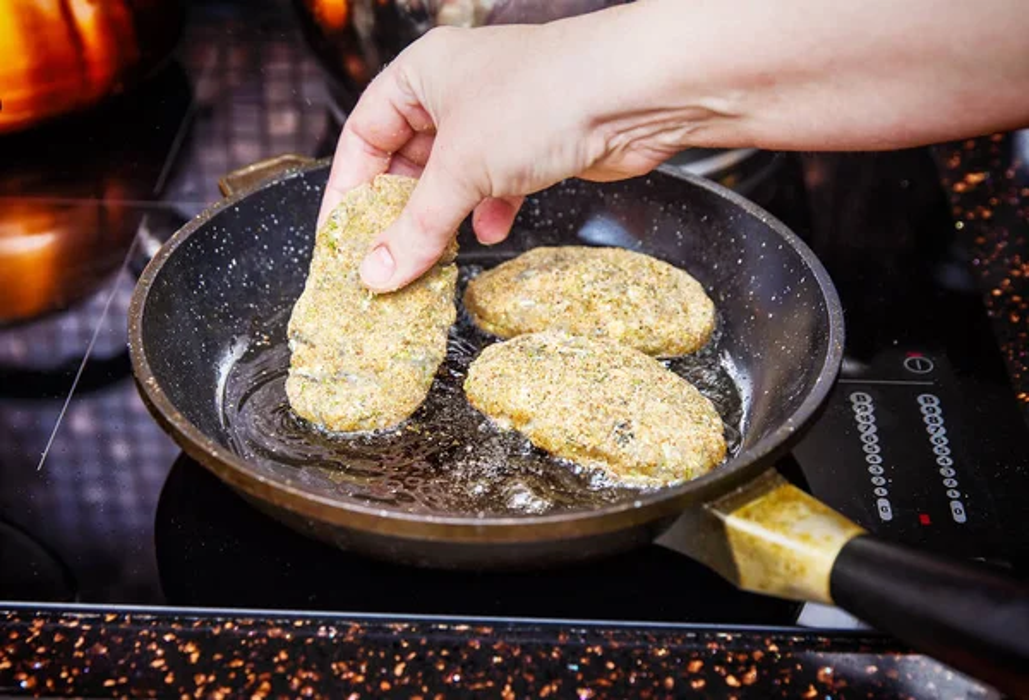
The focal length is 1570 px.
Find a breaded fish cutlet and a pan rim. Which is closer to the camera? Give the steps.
Breaded fish cutlet: pixel (599, 407), depth ≈ 59.9 cm
Pan rim: pixel (479, 524), depth ≈ 49.6 cm
Comparison: 49.6 < 59.9
Closer to the camera: pan rim
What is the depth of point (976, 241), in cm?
72.9
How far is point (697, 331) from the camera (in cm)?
64.9
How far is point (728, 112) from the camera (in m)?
0.558
